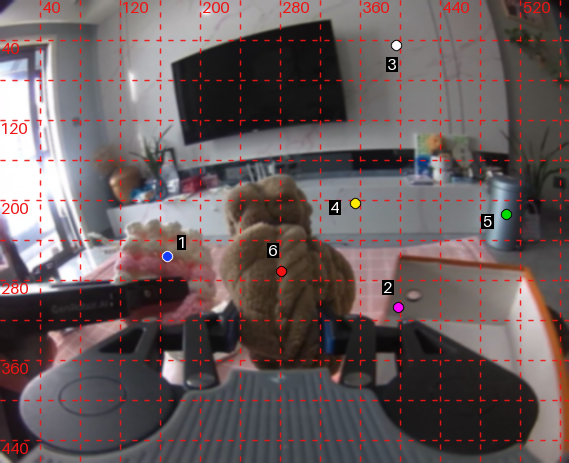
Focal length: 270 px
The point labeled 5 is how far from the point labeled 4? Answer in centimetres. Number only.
93.2
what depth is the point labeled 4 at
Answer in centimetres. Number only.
154.6
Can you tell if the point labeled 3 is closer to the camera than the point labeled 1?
no
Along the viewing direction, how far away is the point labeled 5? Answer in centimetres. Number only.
107.8
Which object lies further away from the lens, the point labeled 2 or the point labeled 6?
point labeled 2
